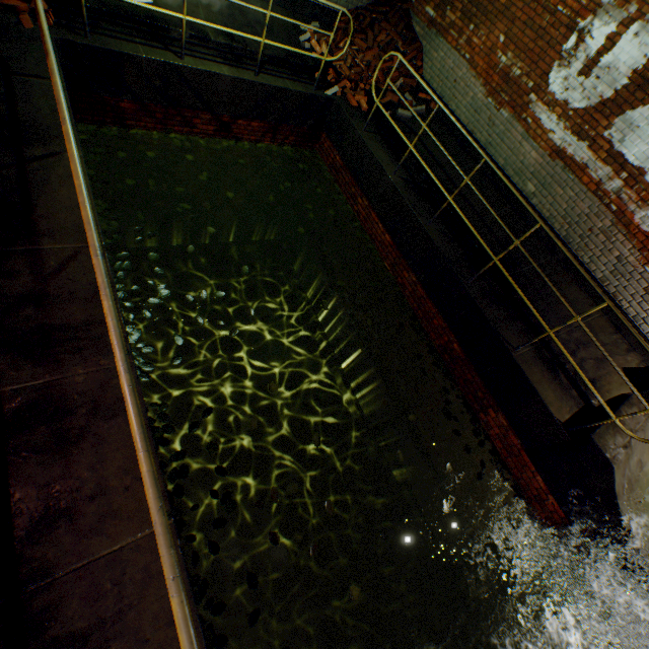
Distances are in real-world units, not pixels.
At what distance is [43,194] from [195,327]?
18.0ft

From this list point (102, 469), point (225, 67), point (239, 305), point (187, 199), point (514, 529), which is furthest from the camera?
point (239, 305)

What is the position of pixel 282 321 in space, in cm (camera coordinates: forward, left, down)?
(920, 119, -7)

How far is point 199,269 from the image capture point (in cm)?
885

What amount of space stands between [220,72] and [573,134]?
19.9 ft

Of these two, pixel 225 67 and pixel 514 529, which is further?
pixel 225 67

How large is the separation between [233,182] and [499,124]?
571 centimetres

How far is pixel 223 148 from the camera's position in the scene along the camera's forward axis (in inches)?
252

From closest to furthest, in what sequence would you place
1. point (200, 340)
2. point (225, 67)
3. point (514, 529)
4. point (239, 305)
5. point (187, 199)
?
point (514, 529), point (225, 67), point (187, 199), point (200, 340), point (239, 305)

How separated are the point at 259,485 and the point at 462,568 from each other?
4.59 meters

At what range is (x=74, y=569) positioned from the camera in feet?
6.44

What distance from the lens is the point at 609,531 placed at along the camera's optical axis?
13.6 ft

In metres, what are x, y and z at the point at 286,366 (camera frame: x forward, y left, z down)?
(8.66, 1.02, 1.12)

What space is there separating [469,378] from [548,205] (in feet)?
11.8

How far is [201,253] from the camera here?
29.1 feet

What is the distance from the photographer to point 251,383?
8.28 metres

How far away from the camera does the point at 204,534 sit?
19.8 feet

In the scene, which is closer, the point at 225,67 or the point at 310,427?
the point at 225,67

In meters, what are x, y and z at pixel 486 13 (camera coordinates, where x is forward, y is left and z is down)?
(6.23, -3.10, -5.96)

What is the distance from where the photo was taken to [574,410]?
468 centimetres

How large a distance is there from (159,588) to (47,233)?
301cm

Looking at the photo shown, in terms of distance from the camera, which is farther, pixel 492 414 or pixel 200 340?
pixel 200 340

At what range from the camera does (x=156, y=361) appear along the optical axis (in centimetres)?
725
